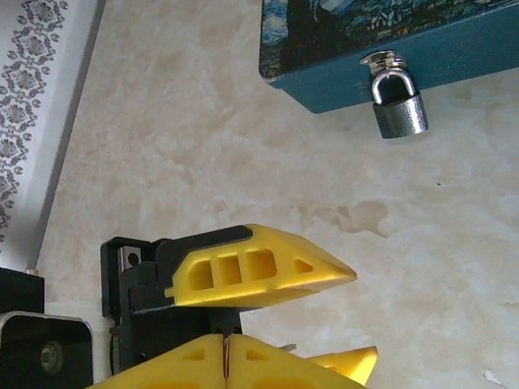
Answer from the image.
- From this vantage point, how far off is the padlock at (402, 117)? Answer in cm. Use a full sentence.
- Relative to the camera, the padlock at (402, 117) sits at a depth of 27.3 cm.
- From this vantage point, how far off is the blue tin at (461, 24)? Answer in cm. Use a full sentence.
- Relative to the camera, the blue tin at (461, 24) sits at a depth of 21.0 cm.
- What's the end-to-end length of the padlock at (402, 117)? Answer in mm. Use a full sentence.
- At full length, the padlock at (402, 117) measures close to 50 mm.
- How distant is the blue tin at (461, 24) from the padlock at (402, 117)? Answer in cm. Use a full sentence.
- The vector from the padlock at (402, 117) to the blue tin at (461, 24) has a length of 7.3 cm.
